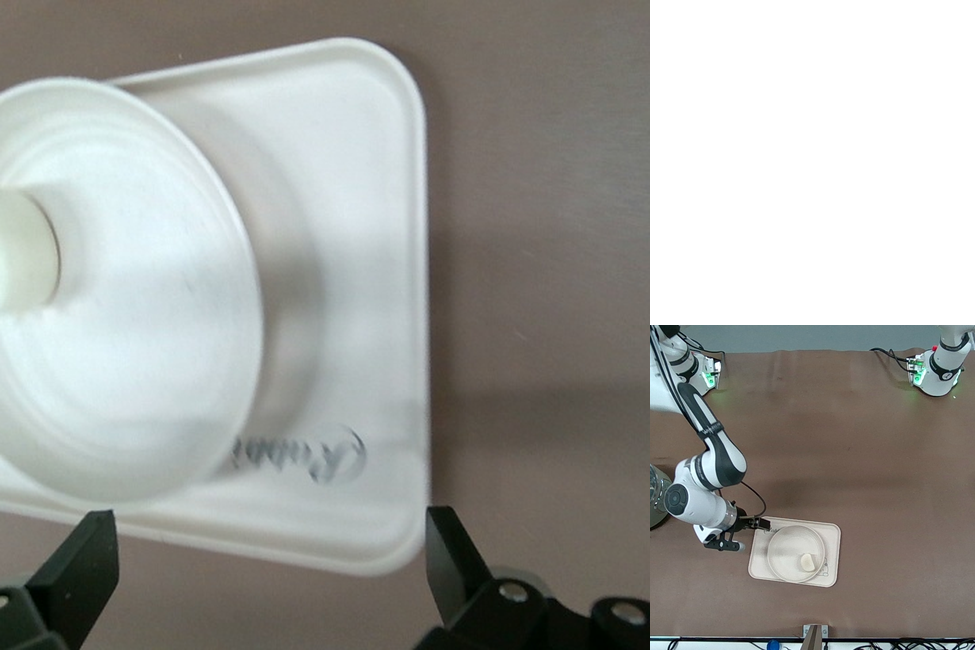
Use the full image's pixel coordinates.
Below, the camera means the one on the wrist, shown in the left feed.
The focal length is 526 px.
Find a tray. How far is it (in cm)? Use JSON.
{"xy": [344, 203], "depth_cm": 21.3}
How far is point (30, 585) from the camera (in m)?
0.114
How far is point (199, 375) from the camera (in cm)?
25.1
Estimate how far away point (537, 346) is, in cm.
20.4
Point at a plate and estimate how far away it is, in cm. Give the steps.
Position in the image: (141, 352)
Opposite edges: (9, 91), (166, 493)
Apparent size = √((166 - 9)² + (493 - 91)²) = 432 px
Physical size ≈ 20.3 cm
Distance from the camera = focal length · physical size / apparent size = 526 · 20.3 / 432 = 24.7 cm
